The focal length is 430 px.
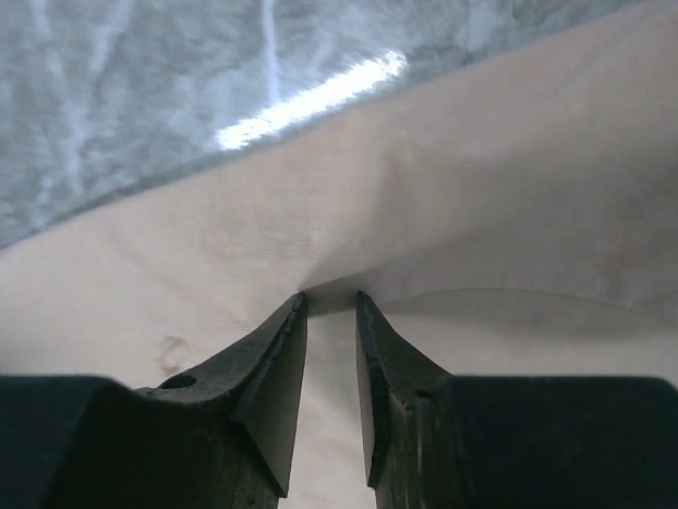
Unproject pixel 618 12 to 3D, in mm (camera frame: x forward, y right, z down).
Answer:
(109, 73, -63)

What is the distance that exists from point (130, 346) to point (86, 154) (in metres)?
0.101

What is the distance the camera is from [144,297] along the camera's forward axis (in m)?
0.205

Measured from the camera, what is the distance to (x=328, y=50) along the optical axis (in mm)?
140

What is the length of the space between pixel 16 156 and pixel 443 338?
223 millimetres

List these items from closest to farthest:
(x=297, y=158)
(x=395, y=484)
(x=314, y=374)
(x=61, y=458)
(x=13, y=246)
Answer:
(x=61, y=458)
(x=395, y=484)
(x=297, y=158)
(x=314, y=374)
(x=13, y=246)

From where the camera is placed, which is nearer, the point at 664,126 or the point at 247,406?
the point at 247,406

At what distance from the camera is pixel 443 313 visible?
6.14 inches

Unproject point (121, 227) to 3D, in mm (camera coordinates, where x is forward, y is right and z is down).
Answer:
(189, -96, -12)

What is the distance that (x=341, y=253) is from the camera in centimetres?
15.3

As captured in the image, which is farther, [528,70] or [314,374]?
[314,374]

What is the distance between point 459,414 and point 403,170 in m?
0.111

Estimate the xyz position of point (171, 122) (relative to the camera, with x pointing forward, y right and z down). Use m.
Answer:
(0.173, -0.068, -0.053)

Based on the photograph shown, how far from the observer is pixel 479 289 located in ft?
0.483

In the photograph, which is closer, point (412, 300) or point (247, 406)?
point (247, 406)

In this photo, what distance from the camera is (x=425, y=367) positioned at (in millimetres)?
84

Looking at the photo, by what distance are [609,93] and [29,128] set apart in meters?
0.239

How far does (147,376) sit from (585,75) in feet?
0.790

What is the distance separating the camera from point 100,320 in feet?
0.752

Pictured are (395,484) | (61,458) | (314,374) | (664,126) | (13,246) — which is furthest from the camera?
(13,246)

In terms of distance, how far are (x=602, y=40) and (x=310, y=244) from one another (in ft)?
0.349

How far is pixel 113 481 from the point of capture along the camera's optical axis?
0.039 metres

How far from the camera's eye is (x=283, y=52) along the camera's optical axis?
14.6cm
